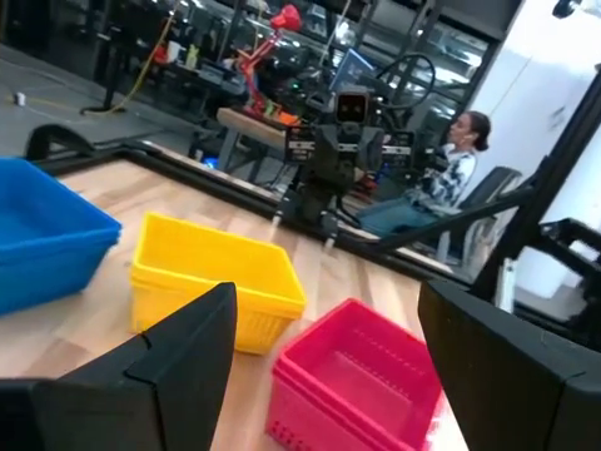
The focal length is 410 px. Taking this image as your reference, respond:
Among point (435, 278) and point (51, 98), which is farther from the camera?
point (51, 98)

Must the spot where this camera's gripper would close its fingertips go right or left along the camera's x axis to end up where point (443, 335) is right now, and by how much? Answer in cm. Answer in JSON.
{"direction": "right", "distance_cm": 2.5}

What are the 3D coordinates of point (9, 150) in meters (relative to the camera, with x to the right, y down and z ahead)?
(-1.791, -0.458, 2.432)

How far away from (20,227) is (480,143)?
234.0cm

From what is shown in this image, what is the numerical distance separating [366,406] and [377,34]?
4961 millimetres

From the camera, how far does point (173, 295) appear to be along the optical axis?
1.034ft

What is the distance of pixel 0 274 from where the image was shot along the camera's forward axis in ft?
0.89

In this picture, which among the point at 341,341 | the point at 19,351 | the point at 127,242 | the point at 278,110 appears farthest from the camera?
the point at 278,110

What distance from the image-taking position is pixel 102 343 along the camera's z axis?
314 mm

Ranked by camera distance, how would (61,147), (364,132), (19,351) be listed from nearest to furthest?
(19,351)
(364,132)
(61,147)

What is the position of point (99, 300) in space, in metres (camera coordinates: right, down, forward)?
(-0.181, 0.067, 0.359)

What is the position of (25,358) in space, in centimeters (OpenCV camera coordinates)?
(-19.0, 9.2, 27.2)

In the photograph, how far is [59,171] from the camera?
564 millimetres

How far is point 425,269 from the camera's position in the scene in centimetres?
79.5

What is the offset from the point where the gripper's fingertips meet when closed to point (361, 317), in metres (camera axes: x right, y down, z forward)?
(0.052, 0.071, 0.292)

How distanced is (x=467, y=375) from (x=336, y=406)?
0.643 feet

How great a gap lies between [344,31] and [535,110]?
2292 millimetres

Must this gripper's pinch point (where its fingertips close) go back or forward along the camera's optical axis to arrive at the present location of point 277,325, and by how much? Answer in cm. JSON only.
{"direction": "forward", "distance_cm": 24.7}

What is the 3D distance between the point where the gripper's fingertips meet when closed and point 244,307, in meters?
0.24

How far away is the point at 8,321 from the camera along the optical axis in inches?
11.62

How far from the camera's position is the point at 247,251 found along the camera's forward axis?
436mm

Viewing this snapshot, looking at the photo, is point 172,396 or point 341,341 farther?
point 341,341

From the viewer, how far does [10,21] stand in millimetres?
4153

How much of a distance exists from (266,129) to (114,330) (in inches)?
67.26

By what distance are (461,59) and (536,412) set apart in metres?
5.49

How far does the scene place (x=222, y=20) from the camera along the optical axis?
3.71 m

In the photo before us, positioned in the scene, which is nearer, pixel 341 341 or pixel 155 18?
pixel 341 341
